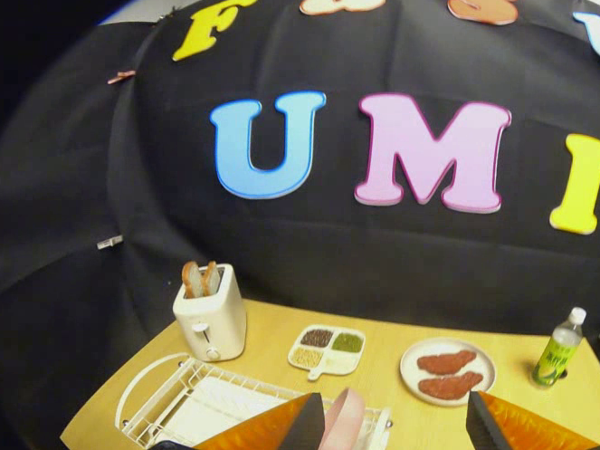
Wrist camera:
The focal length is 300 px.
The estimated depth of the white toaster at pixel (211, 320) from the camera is 56 centimetres.
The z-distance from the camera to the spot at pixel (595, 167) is 47 centimetres.
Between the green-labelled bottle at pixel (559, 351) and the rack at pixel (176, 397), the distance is 76 centimetres.
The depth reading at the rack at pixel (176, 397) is 48 centimetres.
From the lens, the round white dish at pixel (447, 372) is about 45 centimetres away.
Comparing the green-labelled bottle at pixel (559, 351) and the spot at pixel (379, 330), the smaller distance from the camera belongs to the green-labelled bottle at pixel (559, 351).
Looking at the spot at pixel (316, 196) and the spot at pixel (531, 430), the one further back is the spot at pixel (316, 196).
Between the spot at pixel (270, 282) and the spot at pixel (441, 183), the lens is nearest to the spot at pixel (441, 183).
